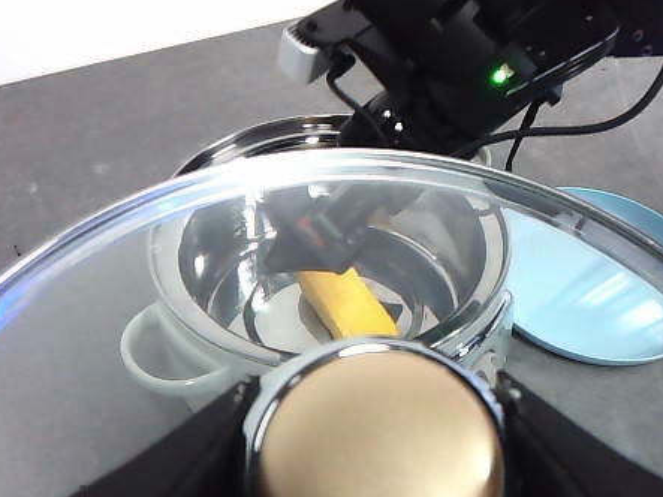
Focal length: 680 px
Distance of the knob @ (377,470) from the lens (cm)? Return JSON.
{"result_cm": 9.6}

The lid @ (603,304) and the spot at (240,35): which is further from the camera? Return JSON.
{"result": "spot at (240,35)"}

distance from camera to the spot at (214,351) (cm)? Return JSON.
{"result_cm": 36.8}

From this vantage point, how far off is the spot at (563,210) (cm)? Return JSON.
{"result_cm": 18.5}

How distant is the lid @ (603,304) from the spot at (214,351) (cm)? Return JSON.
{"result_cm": 34.6}

